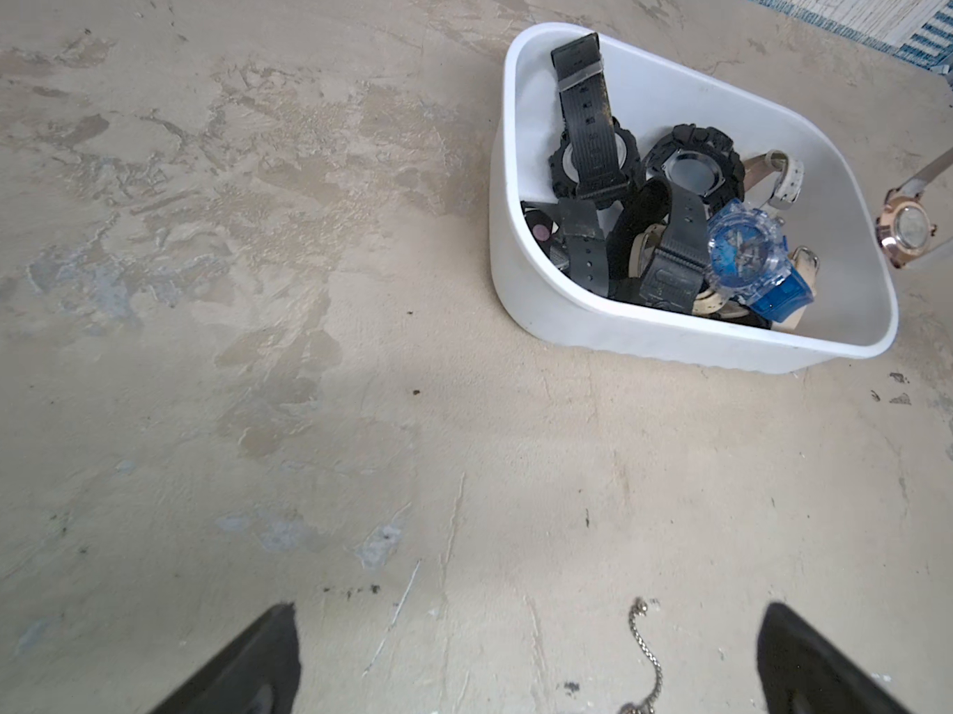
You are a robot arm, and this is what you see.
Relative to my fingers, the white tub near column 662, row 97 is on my right.
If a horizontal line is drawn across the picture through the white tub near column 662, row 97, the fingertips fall below it.
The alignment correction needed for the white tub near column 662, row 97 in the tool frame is 8 cm to the right and 9 cm up.
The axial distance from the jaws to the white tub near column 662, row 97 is 25 cm.
